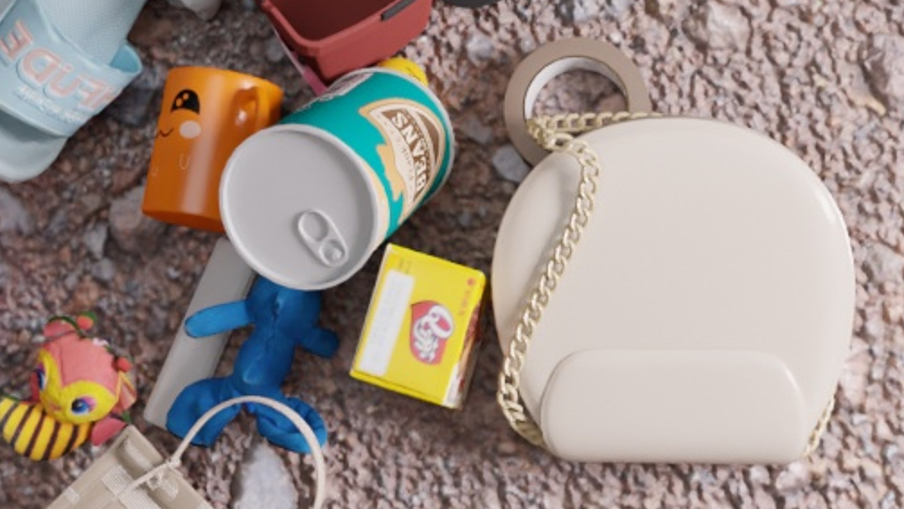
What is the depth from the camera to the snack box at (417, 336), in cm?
101.7
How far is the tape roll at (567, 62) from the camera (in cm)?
107.0
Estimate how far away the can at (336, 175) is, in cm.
101.6
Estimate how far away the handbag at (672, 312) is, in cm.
98.6
